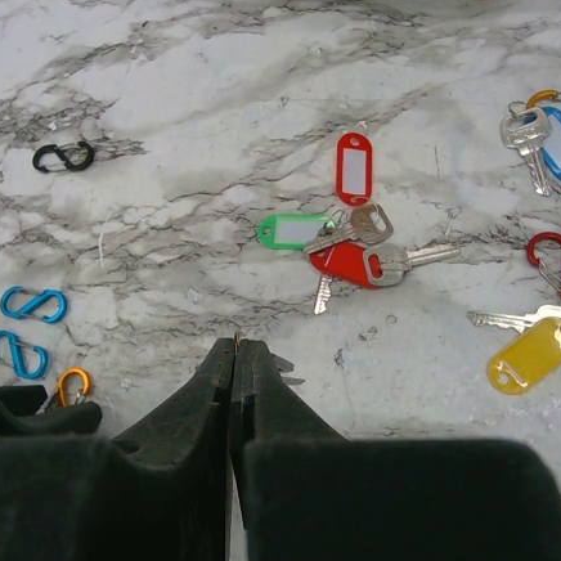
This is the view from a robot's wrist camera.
Could you check which is nearer to the camera, the black clip at (44, 149) or the green tag at (281, 232)? Answer in a sentence. The closer one is the green tag.
